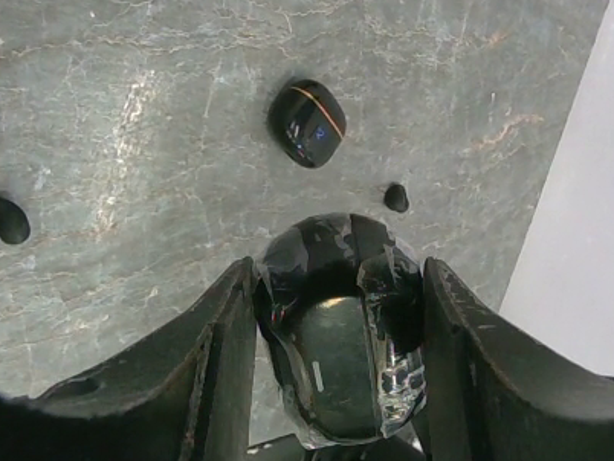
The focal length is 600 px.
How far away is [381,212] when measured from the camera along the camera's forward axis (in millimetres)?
481

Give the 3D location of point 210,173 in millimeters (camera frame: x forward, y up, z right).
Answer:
(336, 32, -53)

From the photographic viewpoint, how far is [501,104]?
579mm

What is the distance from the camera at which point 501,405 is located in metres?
0.07

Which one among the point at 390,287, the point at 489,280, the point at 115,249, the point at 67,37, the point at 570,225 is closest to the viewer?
the point at 390,287

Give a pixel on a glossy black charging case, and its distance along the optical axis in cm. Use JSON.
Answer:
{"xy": [338, 367], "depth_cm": 13.9}

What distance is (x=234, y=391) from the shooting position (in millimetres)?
115

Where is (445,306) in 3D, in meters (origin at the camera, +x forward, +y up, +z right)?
(0.115, -0.015, 0.027)

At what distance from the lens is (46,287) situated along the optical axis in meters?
0.29

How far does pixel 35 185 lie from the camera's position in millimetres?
266

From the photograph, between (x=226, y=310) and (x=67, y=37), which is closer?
(x=226, y=310)

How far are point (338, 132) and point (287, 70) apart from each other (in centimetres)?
4.8

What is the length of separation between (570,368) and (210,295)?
7.0cm

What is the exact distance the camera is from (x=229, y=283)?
0.13 metres

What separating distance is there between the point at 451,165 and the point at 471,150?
35 mm

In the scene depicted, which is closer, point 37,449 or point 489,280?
point 37,449

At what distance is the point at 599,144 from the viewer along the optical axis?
2.446 feet

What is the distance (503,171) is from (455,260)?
0.11 metres
